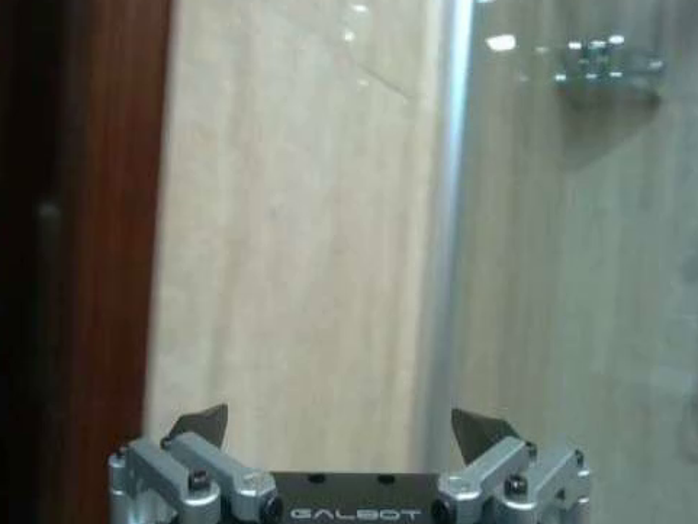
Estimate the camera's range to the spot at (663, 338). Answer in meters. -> 0.635 m
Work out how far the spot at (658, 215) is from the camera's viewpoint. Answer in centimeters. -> 65.0 cm
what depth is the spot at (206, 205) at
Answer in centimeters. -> 46.1 cm
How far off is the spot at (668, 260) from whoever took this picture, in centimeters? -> 63.9 cm
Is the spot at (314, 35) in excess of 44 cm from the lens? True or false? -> True
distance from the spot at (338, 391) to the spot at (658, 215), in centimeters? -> 45.7 cm
